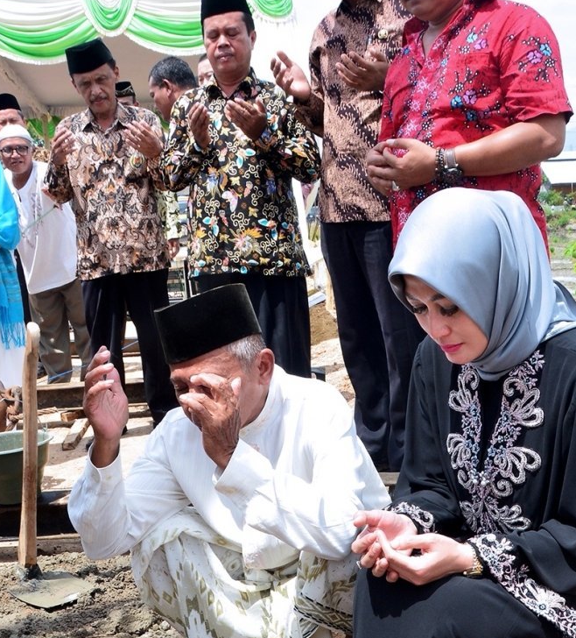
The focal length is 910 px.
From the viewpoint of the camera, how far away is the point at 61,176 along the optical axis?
18.9ft

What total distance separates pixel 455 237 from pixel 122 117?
12.7 feet

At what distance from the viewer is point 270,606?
275cm

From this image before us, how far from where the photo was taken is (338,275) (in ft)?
14.0

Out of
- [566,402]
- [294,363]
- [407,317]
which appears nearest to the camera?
[566,402]

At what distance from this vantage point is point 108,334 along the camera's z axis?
232 inches

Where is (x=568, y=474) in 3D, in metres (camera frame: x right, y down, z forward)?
(0.67, 0.37, 2.14)

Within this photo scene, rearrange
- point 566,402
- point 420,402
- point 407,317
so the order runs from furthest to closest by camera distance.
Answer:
point 407,317, point 420,402, point 566,402

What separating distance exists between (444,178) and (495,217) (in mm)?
979

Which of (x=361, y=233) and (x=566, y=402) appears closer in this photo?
(x=566, y=402)

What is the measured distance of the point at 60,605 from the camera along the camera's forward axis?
368 centimetres

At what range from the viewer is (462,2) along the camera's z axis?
3376 millimetres

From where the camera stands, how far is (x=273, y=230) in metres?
4.45

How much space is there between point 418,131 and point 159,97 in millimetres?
3977

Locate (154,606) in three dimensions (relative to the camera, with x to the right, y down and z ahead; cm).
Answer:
(-43, 92, 288)

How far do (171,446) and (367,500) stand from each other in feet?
2.19

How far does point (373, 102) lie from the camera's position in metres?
4.01

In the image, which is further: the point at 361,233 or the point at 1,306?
the point at 1,306

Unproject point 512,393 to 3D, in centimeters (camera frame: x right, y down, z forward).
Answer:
(58, 19, 231)

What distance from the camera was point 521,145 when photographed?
10.1 ft

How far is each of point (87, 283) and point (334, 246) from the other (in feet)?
7.19

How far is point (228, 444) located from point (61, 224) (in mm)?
5573

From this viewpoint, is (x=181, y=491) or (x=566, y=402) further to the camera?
(x=181, y=491)
